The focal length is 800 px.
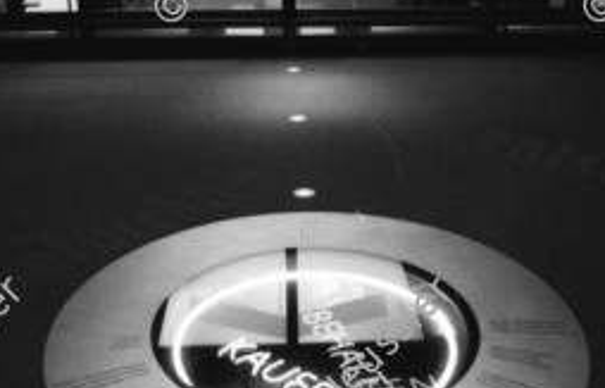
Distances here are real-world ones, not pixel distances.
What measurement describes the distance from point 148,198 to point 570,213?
2.05 metres

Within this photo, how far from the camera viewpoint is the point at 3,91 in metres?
5.61

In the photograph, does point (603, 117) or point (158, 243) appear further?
point (603, 117)

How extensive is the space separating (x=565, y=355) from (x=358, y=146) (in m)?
2.10

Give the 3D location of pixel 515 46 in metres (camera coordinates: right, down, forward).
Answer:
(1.74, -1.21, 6.49)

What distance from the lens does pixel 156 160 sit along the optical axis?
4440mm

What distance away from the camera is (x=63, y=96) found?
5.50 meters

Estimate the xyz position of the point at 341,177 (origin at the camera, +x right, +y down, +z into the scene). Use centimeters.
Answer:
(21, -9, 421)

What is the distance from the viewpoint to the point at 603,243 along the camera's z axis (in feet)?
11.6

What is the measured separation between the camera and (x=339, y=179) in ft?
13.7

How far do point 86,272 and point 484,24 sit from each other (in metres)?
4.35

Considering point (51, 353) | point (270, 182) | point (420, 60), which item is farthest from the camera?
point (420, 60)

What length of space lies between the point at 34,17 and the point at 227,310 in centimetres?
431

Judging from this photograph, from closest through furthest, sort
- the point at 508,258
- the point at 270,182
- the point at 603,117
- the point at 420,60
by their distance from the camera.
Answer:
the point at 508,258
the point at 270,182
the point at 603,117
the point at 420,60

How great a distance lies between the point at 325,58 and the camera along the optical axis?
640cm

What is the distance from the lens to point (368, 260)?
340 centimetres

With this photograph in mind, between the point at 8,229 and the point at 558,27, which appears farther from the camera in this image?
the point at 558,27

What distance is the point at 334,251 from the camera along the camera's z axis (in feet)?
11.4

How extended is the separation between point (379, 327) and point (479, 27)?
13.7ft

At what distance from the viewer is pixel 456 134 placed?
15.8 ft

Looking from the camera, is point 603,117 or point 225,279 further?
point 603,117

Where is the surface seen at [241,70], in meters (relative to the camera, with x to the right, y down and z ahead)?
(-0.46, -0.95, 6.09)

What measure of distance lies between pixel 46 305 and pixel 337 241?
1.23m
